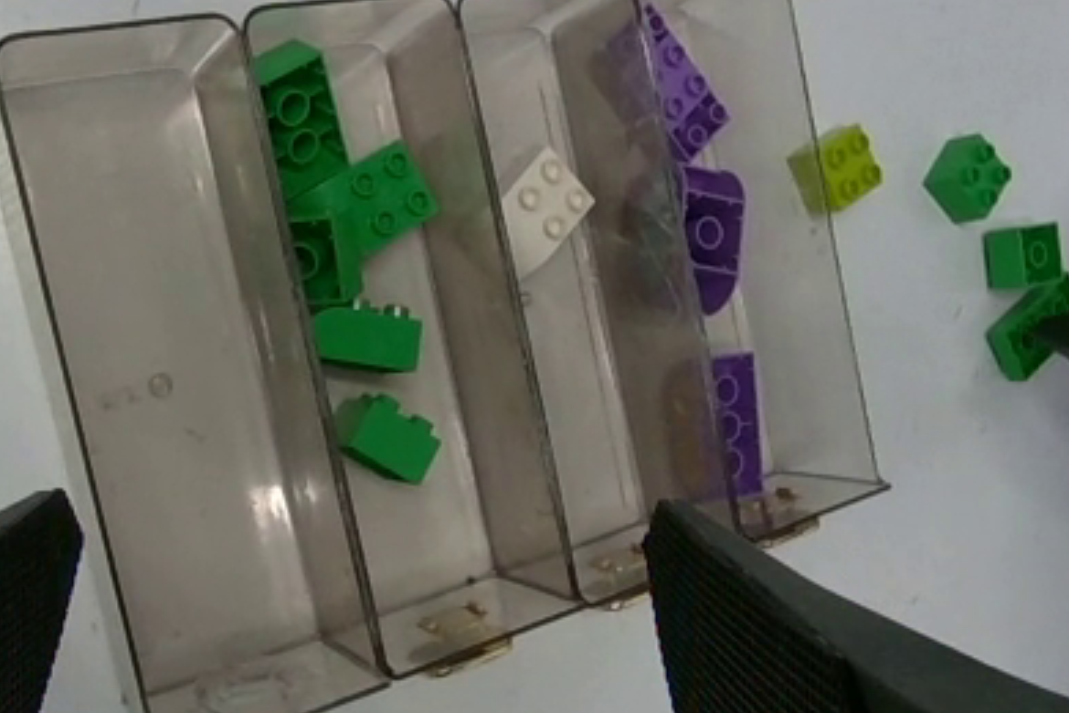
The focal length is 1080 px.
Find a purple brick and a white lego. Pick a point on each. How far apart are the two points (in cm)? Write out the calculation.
Purple brick: at (735, 368), depth ~ 47.8 cm
White lego: at (546, 204), depth ~ 43.4 cm
Difference across the image ~ 11.2 cm
Depth difference = 47.8 - 43.4 = 4.4 cm
Distance = sqrt(difference across the image**2 + depth difference**2) = sqrt(11.2**2 + 4.4**2) = 12.0 cm
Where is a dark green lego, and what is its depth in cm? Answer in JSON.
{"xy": [1015, 346], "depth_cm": 56.1}
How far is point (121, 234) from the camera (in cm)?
38.3
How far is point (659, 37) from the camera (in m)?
0.46
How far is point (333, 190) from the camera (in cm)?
39.6
